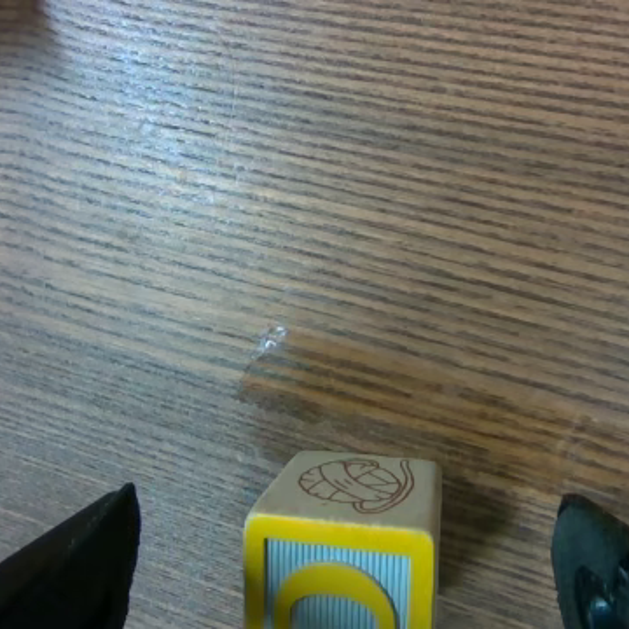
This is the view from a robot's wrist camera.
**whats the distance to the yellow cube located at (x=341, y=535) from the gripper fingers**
About 1.3cm.

